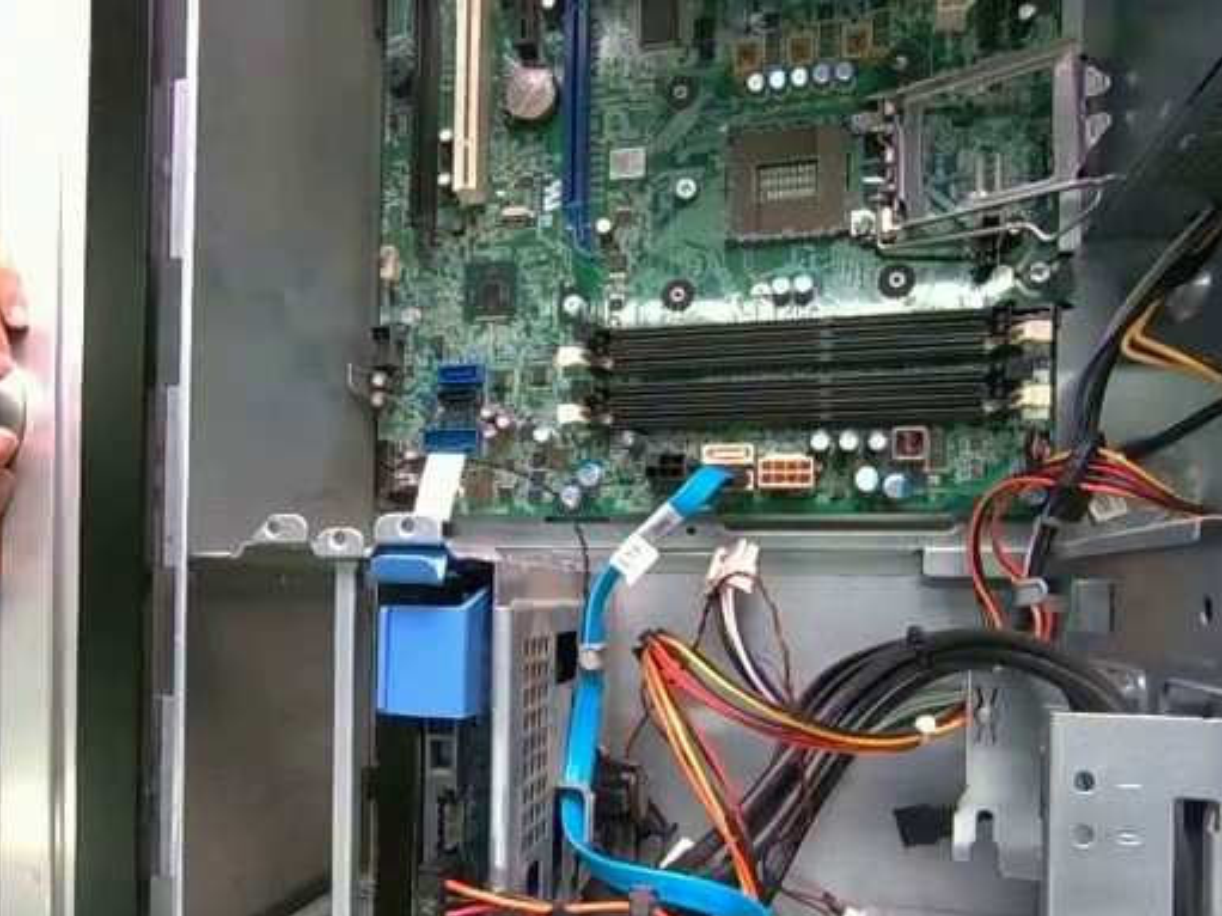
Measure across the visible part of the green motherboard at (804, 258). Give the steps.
Actual span ≈ 24.2 cm
Edges: (381, 258), (1058, 258)
Span in pixels = 1058 - 381 = 677 px
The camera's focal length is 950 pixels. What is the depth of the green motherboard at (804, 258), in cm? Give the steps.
Distance = focal length * actual span / span in pixels = 950 * 24.2 / 677 = 34.0 cm
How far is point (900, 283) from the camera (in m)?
0.324
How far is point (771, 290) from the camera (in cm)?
33.4
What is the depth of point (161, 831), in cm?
23.4
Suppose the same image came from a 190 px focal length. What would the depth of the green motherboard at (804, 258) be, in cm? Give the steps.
Distance = focal length * actual span / span in pixels = 190 * 24.2 / 677 = 6.8 cm
